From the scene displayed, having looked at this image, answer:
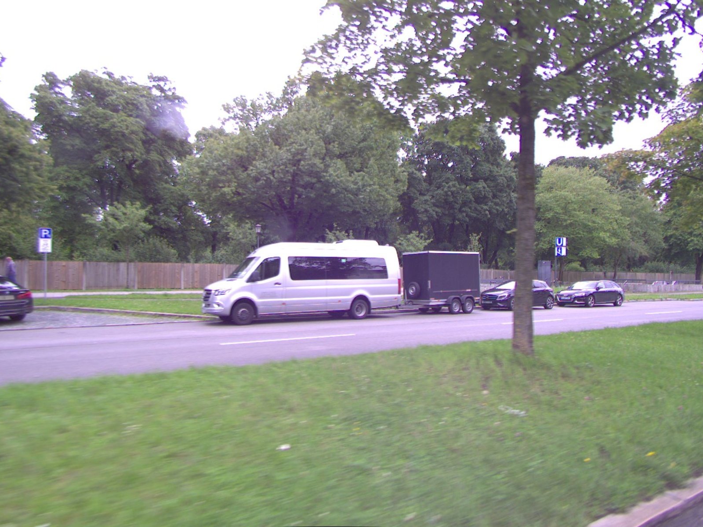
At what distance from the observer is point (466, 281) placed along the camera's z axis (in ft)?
62.3

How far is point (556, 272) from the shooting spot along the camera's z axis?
172 ft

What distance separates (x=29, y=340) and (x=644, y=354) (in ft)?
37.6

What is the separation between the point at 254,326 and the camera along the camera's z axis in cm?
1168

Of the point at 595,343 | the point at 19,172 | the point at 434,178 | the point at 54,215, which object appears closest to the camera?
the point at 595,343

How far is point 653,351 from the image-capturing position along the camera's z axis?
6.91 metres

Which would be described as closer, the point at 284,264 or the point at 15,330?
the point at 15,330

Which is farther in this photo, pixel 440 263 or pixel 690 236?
pixel 690 236

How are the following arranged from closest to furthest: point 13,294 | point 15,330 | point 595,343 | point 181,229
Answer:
point 595,343 → point 15,330 → point 13,294 → point 181,229

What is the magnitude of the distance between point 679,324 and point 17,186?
21.7m

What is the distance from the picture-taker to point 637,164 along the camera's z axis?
10458 millimetres

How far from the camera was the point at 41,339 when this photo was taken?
9.11m

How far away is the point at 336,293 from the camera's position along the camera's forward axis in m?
15.1

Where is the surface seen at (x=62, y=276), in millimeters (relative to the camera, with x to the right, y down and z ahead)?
(-18411, 760, 26808)

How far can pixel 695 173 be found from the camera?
10.3 m

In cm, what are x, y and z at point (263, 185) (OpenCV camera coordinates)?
(-458, -387, 2220)

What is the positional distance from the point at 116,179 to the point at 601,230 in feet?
154

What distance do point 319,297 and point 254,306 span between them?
2308mm

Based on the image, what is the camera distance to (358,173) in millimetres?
19591

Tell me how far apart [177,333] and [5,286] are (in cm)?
681

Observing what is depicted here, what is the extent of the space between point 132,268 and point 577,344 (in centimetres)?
2884

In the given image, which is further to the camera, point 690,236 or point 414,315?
point 690,236

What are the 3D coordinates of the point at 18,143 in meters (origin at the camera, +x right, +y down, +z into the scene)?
(-11.77, -4.07, 14.83)
